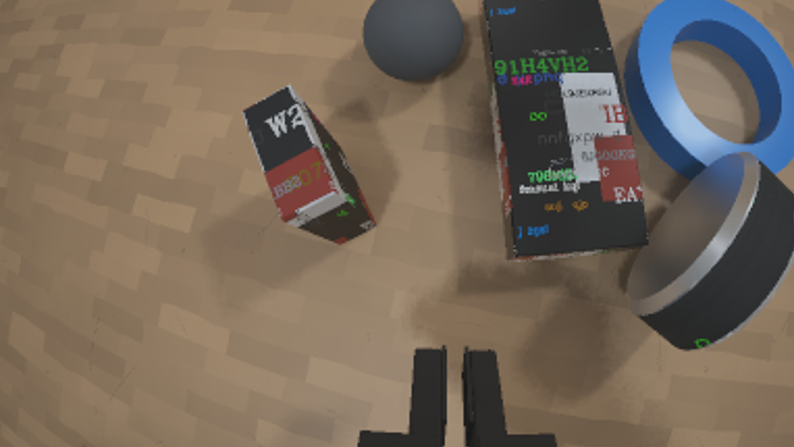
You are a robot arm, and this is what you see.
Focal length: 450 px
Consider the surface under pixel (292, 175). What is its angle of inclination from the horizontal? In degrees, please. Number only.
0
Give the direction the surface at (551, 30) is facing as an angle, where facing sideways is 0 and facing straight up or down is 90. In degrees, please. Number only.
90
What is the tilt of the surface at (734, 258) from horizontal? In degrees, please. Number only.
20
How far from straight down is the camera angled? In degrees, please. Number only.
12
